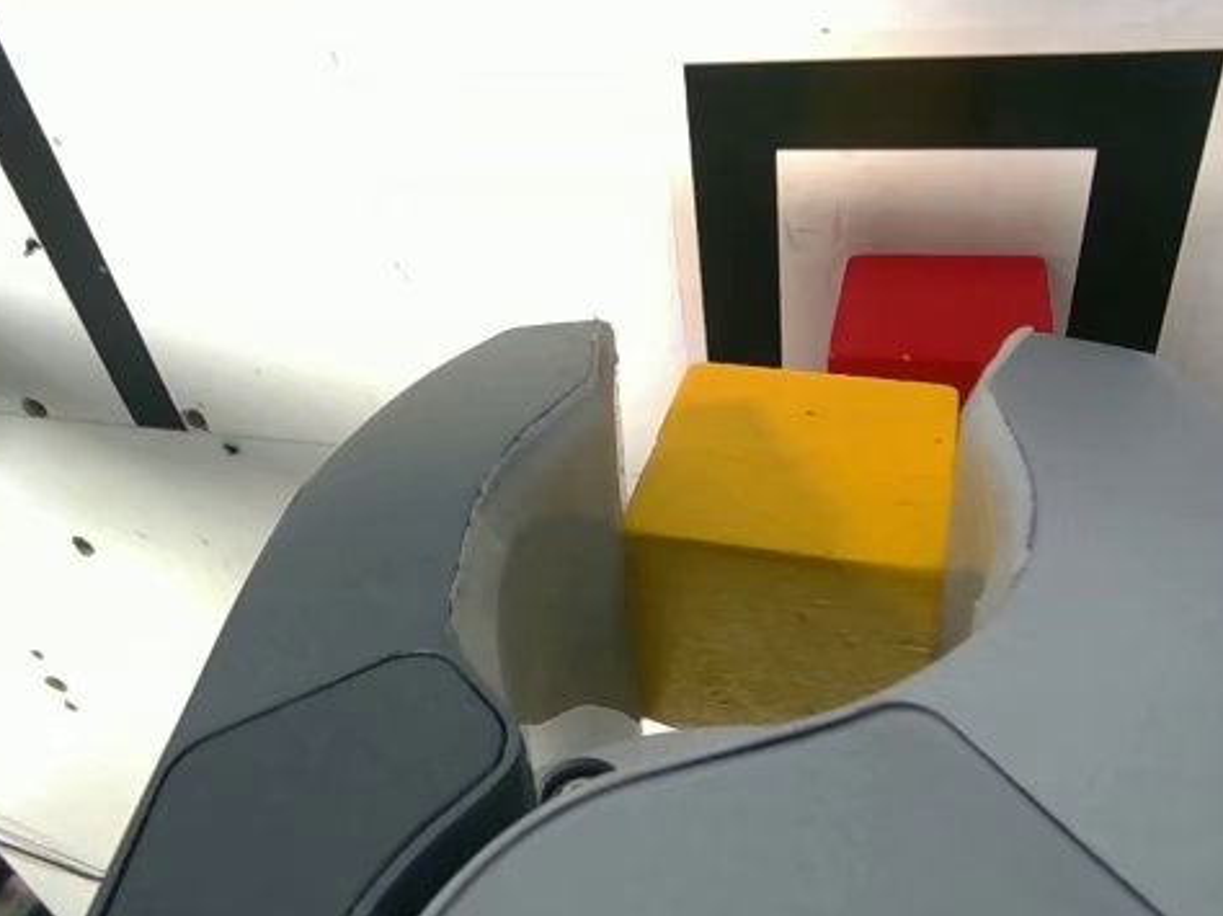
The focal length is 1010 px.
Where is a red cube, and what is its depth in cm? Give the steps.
Location: (935, 313)
Edges: (835, 325), (1049, 330)
Span in the image = √((1049 − 835)² + (330 − 325)²) = 214 px
Physical span ≈ 3.9 cm
Depth = focal length × physical span / span in the image = 1010 × 3.9 / 214 = 18.4 cm
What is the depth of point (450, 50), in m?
0.214
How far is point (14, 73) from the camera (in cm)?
24.9
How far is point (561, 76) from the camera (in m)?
0.210
